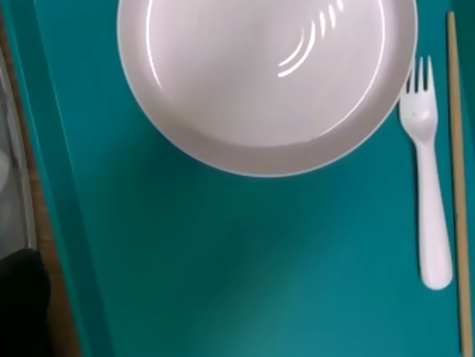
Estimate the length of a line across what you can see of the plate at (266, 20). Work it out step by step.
True size ~ 18.5 cm
Edge pixels: (117, 25), (416, 25)
Apparent size = 416 - 117 = 299 px
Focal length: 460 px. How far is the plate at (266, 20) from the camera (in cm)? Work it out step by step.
Depth = focal length * true size / apparent size = 460 * 18.5 / 299 = 28.5 cm
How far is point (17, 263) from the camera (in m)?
0.09
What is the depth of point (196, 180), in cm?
31.0
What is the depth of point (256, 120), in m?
0.30
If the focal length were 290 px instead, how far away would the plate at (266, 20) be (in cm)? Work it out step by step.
Depth = focal length * true size / apparent size = 290 * 18.5 / 299 = 17.9 cm
